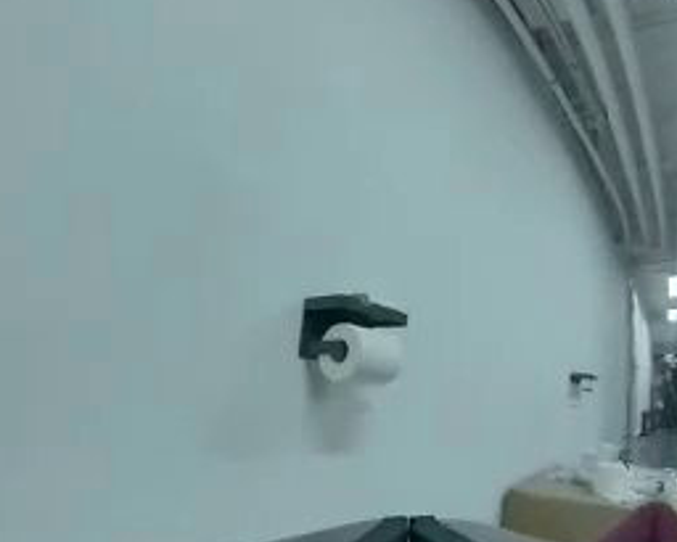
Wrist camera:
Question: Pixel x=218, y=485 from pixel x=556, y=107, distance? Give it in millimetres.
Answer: They're about 2507 millimetres apart.

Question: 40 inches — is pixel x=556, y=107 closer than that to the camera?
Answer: no

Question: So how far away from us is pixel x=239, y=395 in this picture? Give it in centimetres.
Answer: Depth: 55.6 centimetres.

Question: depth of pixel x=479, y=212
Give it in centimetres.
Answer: 117.1 centimetres.

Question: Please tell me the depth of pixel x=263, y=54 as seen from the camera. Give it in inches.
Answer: About 26.3 inches from the camera.

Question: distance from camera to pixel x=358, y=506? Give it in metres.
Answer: Looks like 0.674 metres.

